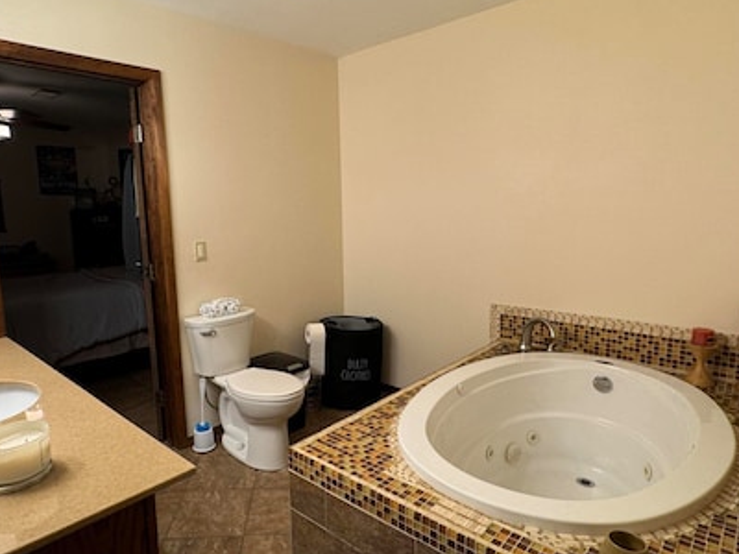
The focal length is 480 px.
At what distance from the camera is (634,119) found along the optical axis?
2300 millimetres

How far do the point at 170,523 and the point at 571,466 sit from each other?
1.77 m

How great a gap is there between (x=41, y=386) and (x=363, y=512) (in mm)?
1037

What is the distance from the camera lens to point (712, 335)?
2213 mm

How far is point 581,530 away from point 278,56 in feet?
8.98

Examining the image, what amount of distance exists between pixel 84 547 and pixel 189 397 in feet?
5.84

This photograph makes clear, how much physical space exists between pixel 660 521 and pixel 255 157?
2416 mm

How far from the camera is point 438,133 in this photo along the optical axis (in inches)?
113

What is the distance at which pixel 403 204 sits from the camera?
3.06m

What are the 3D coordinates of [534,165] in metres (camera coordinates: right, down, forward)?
(0.82, -0.57, 2.57)

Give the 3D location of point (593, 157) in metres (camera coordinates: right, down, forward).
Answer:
(1.04, -0.57, 2.42)

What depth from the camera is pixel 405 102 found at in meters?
2.96

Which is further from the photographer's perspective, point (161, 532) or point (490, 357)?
point (490, 357)

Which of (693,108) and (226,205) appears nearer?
(693,108)

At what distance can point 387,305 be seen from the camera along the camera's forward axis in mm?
3256

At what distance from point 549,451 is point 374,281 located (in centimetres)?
150

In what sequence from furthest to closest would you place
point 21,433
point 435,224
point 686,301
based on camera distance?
1. point 435,224
2. point 686,301
3. point 21,433

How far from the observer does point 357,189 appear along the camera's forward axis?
3.27m

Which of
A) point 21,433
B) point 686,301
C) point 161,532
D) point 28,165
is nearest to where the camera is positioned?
point 21,433

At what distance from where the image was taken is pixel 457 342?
2.97 m

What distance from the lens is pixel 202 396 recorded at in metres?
2.58

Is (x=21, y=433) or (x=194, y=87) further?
(x=194, y=87)

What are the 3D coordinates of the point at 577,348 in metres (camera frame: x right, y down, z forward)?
(1.02, 0.36, 2.55)
